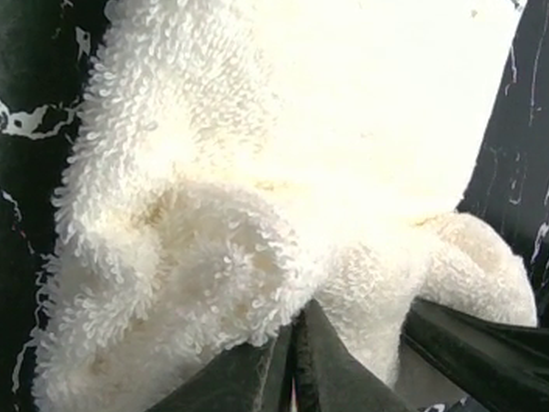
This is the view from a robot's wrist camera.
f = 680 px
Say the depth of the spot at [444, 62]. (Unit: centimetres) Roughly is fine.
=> 18
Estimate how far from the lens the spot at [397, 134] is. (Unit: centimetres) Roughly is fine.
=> 16
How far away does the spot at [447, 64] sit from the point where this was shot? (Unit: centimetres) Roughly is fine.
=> 18
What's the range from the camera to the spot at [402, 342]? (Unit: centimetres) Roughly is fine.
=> 18
